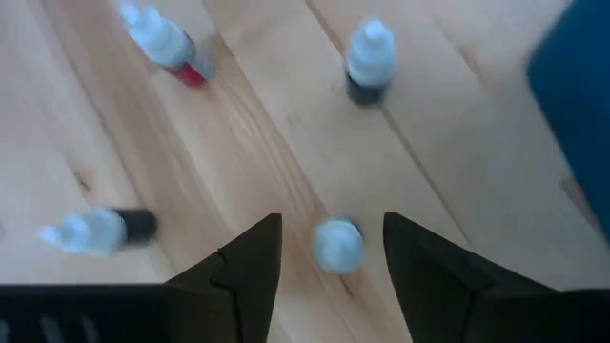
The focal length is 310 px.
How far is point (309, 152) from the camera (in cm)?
14.4
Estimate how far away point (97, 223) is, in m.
0.12
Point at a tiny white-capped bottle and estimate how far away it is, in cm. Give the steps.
Location: (335, 244)
Endpoints: (338, 217), (338, 273)
Size in pixels = 273 - 217 = 56 px
True size: about 1.8 cm
Distance from the camera = focal length * true size / size in pixels = 310 * 1.8 / 56 = 10.0 cm
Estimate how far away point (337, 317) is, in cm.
13.5
